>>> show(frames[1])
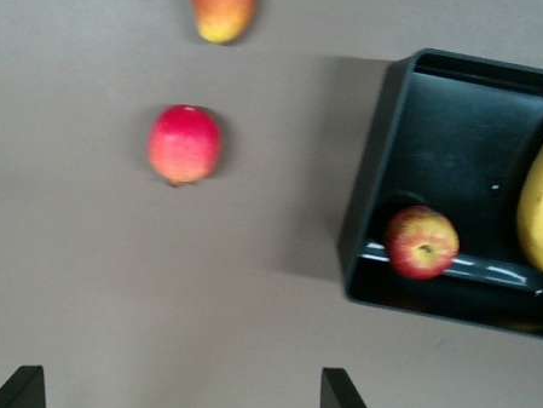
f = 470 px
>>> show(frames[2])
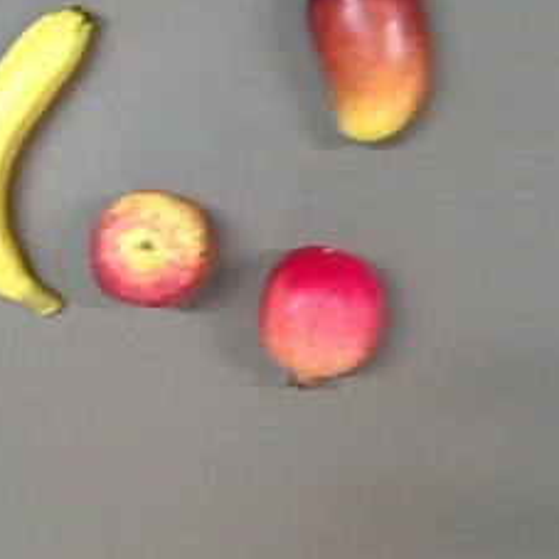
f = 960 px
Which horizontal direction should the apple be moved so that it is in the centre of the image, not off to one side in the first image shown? left
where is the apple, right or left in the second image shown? left
